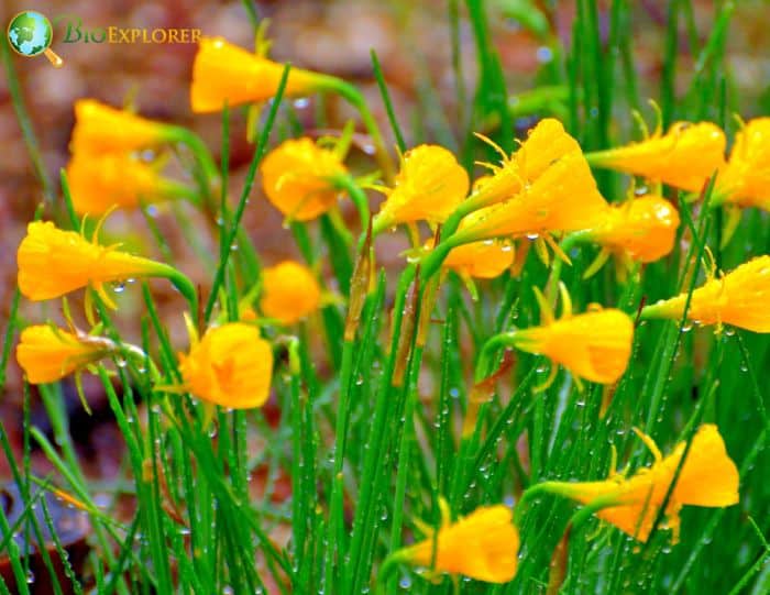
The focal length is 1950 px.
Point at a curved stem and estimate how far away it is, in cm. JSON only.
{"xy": [365, 119], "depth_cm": 49.4}
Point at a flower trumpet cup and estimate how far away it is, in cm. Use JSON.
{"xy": [656, 484], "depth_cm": 36.3}
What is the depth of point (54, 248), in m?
0.38
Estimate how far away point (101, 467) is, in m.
0.66
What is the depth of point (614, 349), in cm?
35.4
